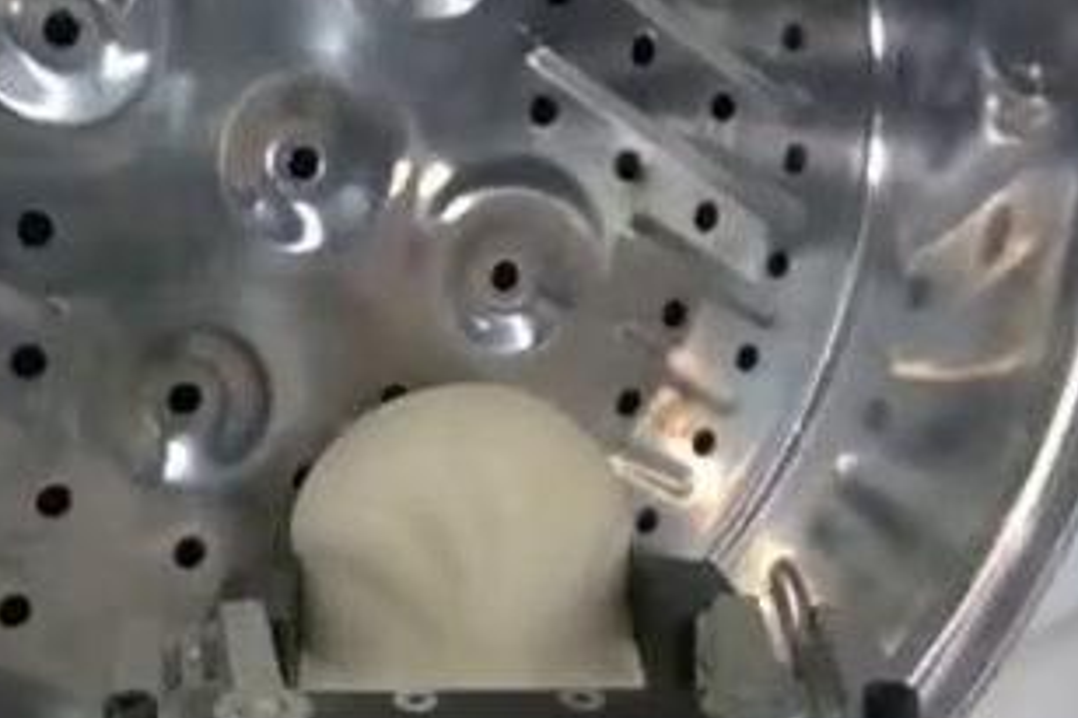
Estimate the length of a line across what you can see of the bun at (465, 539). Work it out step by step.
Actual span ≈ 6.6 cm
Edges: (295, 549), (631, 531)
Span in the image = √((631 − 295)² + (549 − 531)²) = 336 px
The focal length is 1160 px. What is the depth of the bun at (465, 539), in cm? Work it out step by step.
Depth = focal length × actual span ÷ span in the image = 1160 × 6.6 ÷ 336 = 22.8 cm
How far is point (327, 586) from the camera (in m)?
0.225
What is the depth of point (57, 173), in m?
0.208
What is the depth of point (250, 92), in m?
0.217
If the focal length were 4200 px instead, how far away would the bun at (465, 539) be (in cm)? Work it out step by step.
Depth = focal length × actual span ÷ span in the image = 4200 × 6.6 ÷ 336 = 82.5 cm
